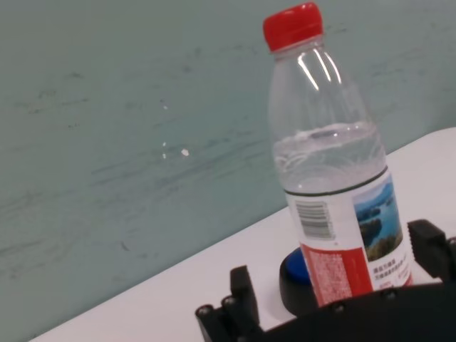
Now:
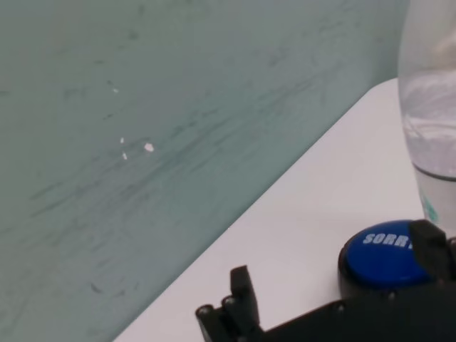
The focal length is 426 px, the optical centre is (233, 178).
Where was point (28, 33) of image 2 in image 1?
[109, 62]
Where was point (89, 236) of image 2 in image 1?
[127, 207]
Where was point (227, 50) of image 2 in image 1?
[269, 85]
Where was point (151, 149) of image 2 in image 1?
[186, 154]
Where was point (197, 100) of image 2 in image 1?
[233, 122]
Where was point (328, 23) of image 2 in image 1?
[384, 70]
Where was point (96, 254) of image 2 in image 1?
[130, 221]
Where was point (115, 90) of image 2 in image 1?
[166, 107]
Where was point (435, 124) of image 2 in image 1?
[279, 155]
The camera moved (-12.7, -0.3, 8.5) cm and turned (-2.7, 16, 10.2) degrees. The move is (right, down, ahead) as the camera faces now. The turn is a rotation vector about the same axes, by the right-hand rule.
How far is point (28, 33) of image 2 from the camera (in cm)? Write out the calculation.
Match in image 1: (109, 62)
Lens distortion: small
Without the rotation = (109, 62) rotated by (2.7, -16, -10.2) degrees = (-63, 61)
Shift in x = -63 - 28 = -91 px
Pixels from centre = -63 - 233 = -296 px
Depth = (focal length · move right - pixels from centre · move ahead) / shift = (426 · (-12.7) - (-296) · 8.5) / (-91) = (-5410.2 - (-2516)) / (-91) = -2894.2 / (-91) = 31.8 cm
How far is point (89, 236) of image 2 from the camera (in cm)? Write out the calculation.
Match in image 1: (127, 207)
Lens distortion: small
Without the rotation = (127, 207) rotated by (2.7, -16, -10.2) degrees = (-5, 221)
Shift in x = -5 - 89 = -94 px
Pixels from centre = -5 - 233 = -238 px
Depth = (focal length · move right - pixels from centre · move ahead) / shift = (426 · (-12.7) - (-238) · 8.5) / (-94) = (-5410.2 - (-2023)) / (-94) = -3387.2 / (-94) = 36.0 cm
